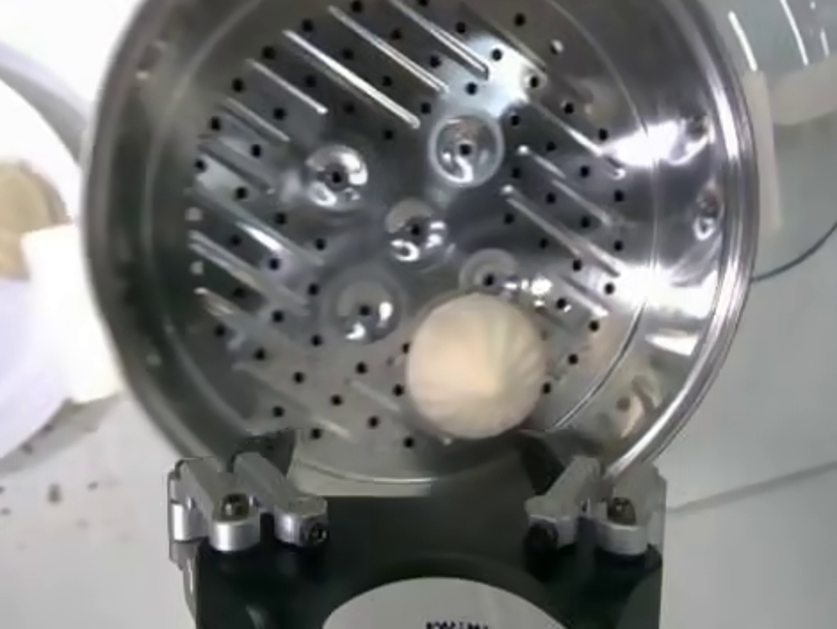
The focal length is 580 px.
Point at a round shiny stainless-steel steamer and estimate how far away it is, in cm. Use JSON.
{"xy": [387, 143], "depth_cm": 31.1}
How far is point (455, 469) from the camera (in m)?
0.341
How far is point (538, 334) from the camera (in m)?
0.306
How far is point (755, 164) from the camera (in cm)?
26.2
